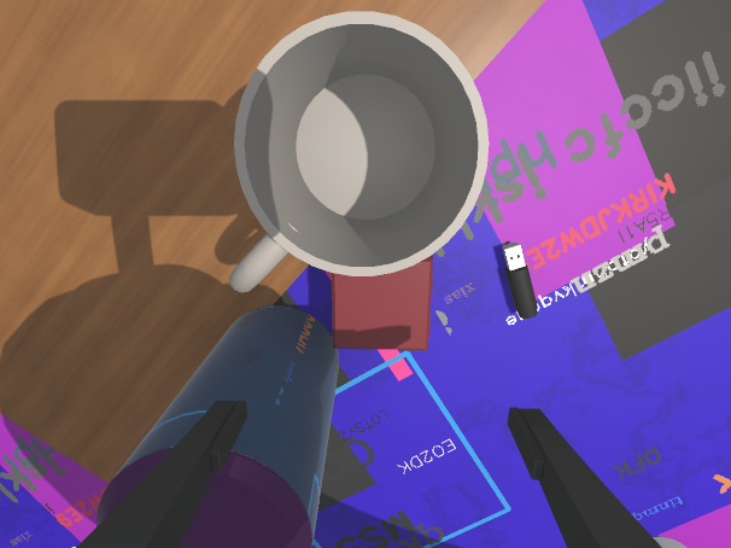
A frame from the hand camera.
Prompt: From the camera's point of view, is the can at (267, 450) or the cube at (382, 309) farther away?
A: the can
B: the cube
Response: B

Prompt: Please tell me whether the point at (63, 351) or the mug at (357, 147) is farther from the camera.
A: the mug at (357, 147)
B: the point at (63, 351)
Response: B

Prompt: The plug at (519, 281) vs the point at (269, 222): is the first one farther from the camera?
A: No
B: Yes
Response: B

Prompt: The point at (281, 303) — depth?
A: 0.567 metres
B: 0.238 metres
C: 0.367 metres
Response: B

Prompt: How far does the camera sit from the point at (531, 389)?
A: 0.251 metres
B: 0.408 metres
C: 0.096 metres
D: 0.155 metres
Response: A

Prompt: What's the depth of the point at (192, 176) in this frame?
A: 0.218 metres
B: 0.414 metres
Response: A

